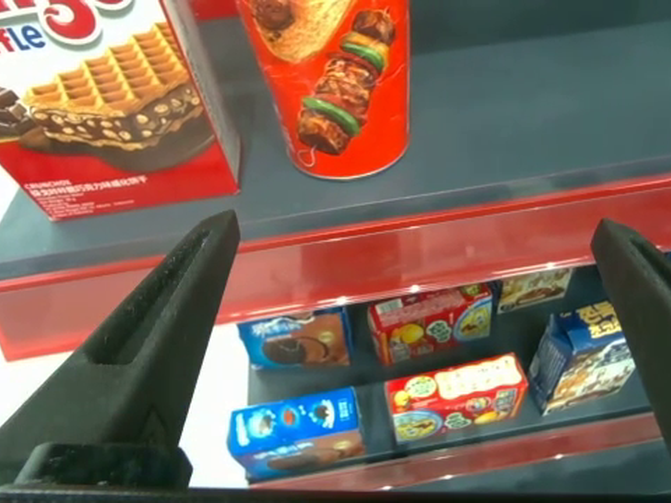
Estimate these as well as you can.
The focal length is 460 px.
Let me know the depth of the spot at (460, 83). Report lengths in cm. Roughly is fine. Roughly 27 centimetres.
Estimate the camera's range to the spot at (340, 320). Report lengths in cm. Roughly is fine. It's roughly 51 centimetres from the lens.
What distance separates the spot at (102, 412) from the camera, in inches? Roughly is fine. Roughly 3 inches from the viewpoint.
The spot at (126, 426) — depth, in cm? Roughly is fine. 8 centimetres.
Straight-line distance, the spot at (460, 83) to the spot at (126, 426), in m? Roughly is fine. About 0.26 metres.
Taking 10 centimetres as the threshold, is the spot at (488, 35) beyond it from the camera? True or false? true
